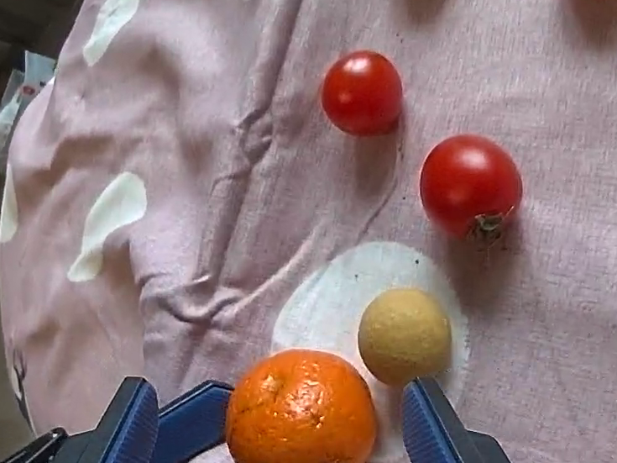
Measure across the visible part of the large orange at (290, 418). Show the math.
Actual size ≈ 4.0 cm
Edges: (225, 435), (371, 398)
Size in the image = sqrt((371 - 225)^2 + (435 - 398)^2) = 151 px
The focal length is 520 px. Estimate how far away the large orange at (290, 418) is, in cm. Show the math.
Depth = focal length * actual size / size in the image = 520 * 4.0 / 151 = 13.8 cm
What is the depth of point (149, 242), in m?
0.21
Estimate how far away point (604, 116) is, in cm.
11.8
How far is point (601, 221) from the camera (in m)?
0.12
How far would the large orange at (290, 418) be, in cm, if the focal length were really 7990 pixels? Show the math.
Depth = focal length * actual size / size in the image = 7990 * 4.0 / 151 = 211.7 cm
